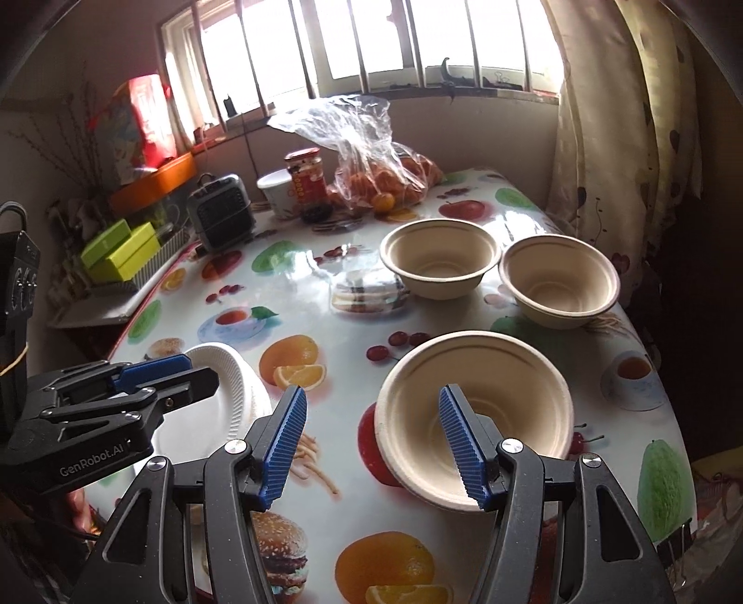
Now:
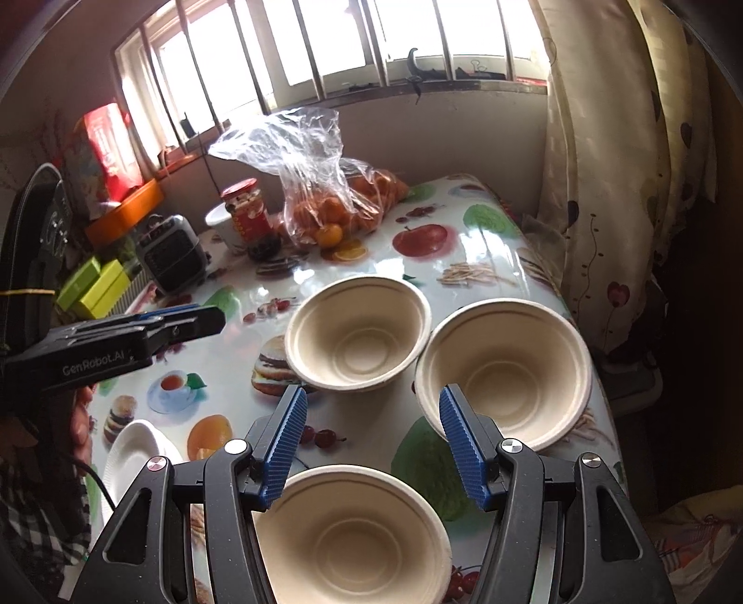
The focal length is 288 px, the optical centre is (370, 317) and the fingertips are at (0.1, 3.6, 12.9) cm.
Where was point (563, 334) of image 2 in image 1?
[595, 257]
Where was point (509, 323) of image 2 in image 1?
[552, 252]
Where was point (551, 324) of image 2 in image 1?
[584, 250]
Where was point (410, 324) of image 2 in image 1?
[478, 255]
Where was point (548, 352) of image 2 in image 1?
[583, 271]
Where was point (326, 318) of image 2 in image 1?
[408, 249]
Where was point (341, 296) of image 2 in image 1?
[419, 233]
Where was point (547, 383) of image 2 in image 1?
[585, 293]
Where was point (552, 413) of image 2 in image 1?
[593, 308]
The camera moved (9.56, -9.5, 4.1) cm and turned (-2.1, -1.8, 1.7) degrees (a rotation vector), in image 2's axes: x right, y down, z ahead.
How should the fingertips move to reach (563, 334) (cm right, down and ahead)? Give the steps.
Match in image 1: (595, 257)
Lens distortion: too large to triangulate
Depth ~ 18.6 cm
Right of the camera ~ 14.9 cm
Down from the camera ~ 1.4 cm
Offset = (right, down, depth) - fingertips = (14.9, 1.4, 18.6) - (0.1, 3.6, 12.9) = (14.8, -2.2, 5.7) cm
Would closing now pinch that exact spot? no
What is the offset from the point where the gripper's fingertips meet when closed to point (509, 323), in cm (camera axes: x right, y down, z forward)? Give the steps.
Match in image 1: (552, 252)
Lens distortion: too large to triangulate
Depth ~ 22.3 cm
Right of the camera ~ 11.7 cm
Down from the camera ~ 0.5 cm
Offset = (right, down, depth) - fingertips = (11.7, 0.5, 22.3) - (0.1, 3.6, 12.9) = (11.6, -3.1, 9.4) cm
Would closing now pinch that exact spot? no
